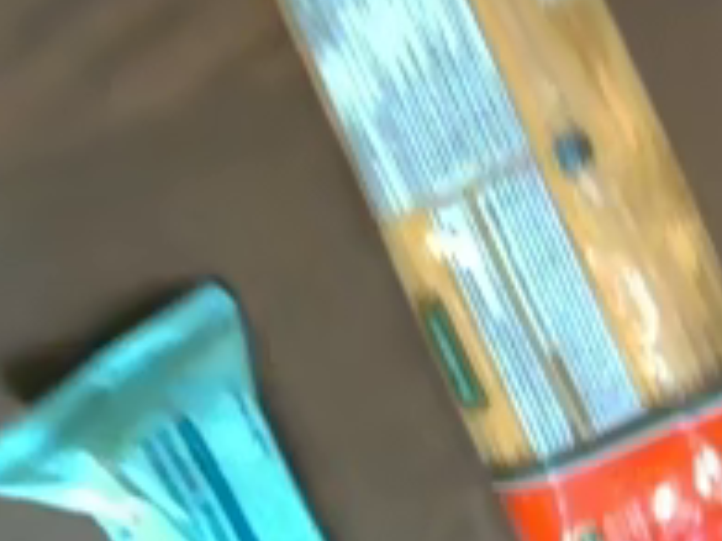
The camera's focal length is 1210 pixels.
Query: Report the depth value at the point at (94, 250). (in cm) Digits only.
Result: 33.7
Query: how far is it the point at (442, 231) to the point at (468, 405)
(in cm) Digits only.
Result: 5.1
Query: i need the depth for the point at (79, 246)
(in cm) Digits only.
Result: 33.6
